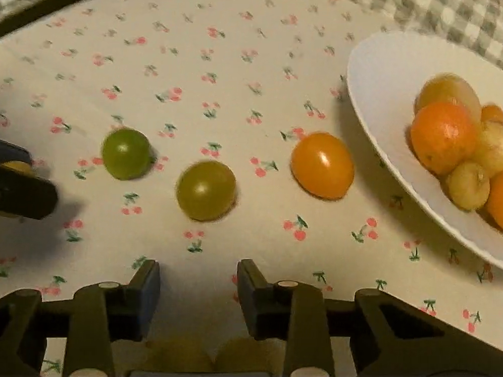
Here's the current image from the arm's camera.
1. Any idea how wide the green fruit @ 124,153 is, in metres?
About 0.027 m
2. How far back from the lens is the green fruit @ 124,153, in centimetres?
About 19.0 cm
